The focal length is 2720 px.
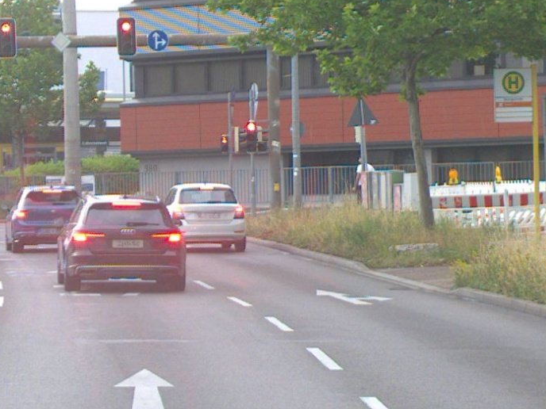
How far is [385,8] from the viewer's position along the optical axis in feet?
165

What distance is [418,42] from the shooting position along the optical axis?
161 feet

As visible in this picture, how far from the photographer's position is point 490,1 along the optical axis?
5595cm

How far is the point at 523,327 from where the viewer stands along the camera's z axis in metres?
31.1

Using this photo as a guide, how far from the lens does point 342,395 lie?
68.9ft

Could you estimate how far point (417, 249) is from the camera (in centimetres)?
4910

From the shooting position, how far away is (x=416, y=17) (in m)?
51.5
